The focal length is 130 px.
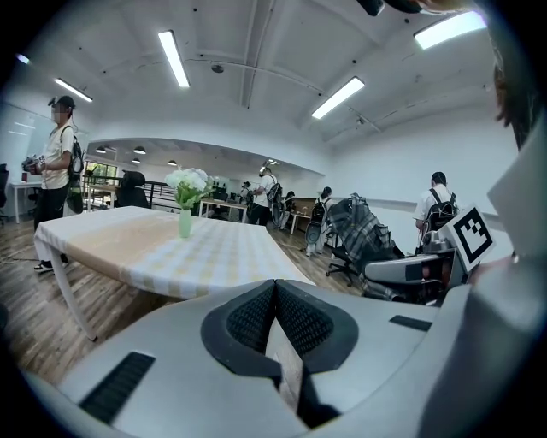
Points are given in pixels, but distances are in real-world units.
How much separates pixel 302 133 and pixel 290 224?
3654 mm

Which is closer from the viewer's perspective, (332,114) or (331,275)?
(331,275)

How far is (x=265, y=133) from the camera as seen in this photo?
3.409 meters

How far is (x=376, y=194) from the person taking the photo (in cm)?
265.3

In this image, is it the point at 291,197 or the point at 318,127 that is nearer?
the point at 318,127

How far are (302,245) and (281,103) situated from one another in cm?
411.3

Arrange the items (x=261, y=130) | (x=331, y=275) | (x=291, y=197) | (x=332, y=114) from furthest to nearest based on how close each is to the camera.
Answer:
1. (x=291, y=197)
2. (x=261, y=130)
3. (x=332, y=114)
4. (x=331, y=275)

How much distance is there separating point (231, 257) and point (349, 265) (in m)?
2.475

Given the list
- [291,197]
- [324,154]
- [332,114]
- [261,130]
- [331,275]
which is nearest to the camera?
[331,275]

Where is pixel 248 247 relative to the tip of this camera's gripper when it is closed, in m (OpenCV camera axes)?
(-0.136, 0.090, 0.513)

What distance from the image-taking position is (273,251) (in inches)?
25.02

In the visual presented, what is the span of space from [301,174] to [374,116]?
12.609 feet

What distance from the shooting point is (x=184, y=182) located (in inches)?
18.94

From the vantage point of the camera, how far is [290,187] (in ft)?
21.686

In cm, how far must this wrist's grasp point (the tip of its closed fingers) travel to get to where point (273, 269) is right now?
36.5

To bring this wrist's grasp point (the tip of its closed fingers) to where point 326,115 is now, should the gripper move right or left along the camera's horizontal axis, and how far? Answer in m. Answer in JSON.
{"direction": "right", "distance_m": 1.402}

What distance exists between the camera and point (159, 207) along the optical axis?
11.975 ft

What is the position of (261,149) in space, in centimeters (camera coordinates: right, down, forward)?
(-38.0, -200.2, 345.7)

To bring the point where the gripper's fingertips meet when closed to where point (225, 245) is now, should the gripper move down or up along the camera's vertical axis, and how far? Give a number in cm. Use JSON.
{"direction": "down", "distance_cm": 7.3}

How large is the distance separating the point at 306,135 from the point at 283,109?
3.688 feet

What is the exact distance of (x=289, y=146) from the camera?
144.06 inches

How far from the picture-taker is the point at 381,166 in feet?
8.191

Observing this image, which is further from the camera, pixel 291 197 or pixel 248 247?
pixel 291 197

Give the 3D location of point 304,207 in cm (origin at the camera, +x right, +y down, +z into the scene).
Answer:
(125.5, -46.6, 525.4)

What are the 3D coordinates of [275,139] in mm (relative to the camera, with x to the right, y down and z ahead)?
(39, -2385, 3514)

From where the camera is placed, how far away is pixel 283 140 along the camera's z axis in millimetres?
3580

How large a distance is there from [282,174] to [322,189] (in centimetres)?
368.5
